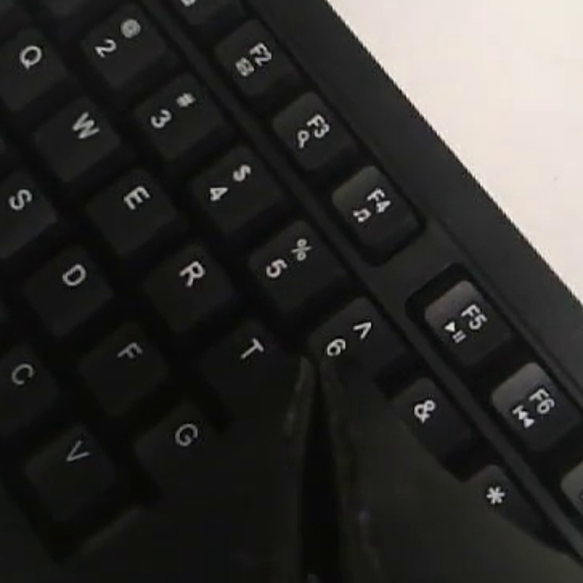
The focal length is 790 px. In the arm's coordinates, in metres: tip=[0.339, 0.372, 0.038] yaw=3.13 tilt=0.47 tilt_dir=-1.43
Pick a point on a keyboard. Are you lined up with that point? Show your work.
Keyboard: pixel (108, 175)
Spot straight below the gripper: (322, 428)
Gap right in the image ≈ -0.045 m
Gap up in the image ≈ 0.048 m
Image right, in the arm's axes = (cos(yaw), sin(yaw)) = (cos(3.13), sin(3.13)) = (-1.000, 0.012)
Image up, in the arm's axes = (-sin(yaw), cos(yaw)) = (-0.012, -1.000)
Move = gap right · image right + gap up · image up = -0.045 · (-1.000, 0.012) + 0.048 · (-0.012, -1.000) = (0.044, -0.049) m
New position = tip + move = (0.339, 0.372) + (0.044, -0.049) = (0.383, 0.323) m
Distance to move = √(0.044² + (-0.049)²) = 0.066 m
Lined up (within 0.02 m)? 0.066 ≥ 0.02, so no
